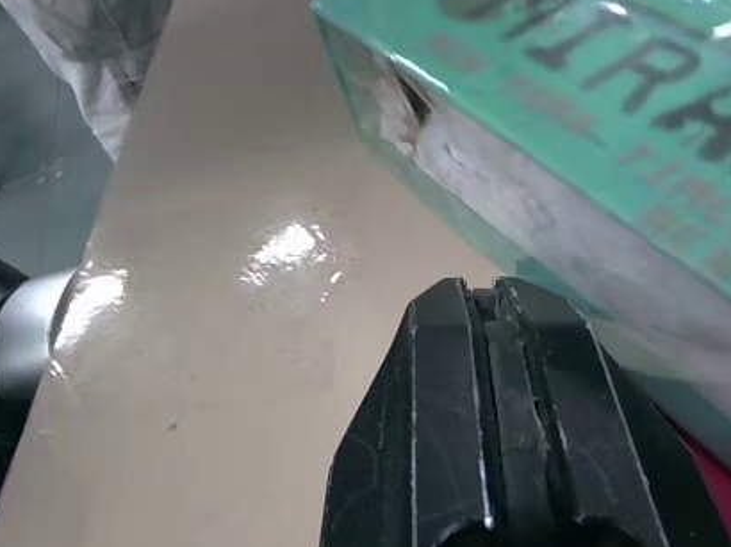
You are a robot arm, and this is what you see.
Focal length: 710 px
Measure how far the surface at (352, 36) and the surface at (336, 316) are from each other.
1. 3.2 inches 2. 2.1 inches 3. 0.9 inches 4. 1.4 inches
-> 2. 2.1 inches
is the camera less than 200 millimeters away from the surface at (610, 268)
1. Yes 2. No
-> 1. Yes
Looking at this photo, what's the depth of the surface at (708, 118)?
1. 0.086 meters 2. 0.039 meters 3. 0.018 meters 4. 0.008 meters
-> 1. 0.086 meters
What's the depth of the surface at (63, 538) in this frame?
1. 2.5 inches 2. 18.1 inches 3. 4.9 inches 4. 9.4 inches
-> 3. 4.9 inches
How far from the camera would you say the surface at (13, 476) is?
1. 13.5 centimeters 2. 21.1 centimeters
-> 1. 13.5 centimeters
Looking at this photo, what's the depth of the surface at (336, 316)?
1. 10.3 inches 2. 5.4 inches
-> 2. 5.4 inches
